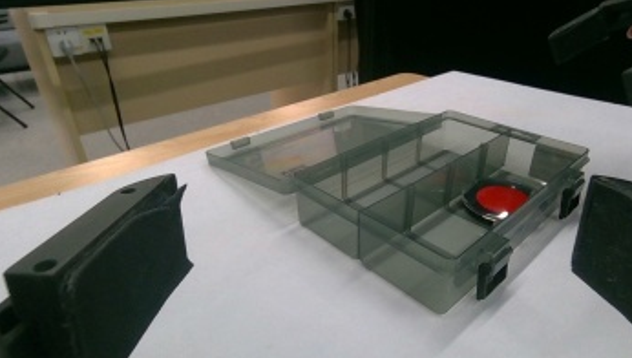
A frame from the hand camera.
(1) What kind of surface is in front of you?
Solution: A white-covered tabletop
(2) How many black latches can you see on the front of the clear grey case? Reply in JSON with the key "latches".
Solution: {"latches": 2}
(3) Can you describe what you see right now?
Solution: An open, see-through grey plastic case with compartments sits on a white surface between your dark gripper fingers, with a round red item inside it and a wooden desk in the background.
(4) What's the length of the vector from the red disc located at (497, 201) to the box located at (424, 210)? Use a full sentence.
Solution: Taking depth into account, the red disc located at (497, 201) and the box located at (424, 210) are 6.0 centimeters apart.
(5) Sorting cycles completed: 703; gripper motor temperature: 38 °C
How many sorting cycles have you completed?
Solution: I have completed 703 sorting cycles.
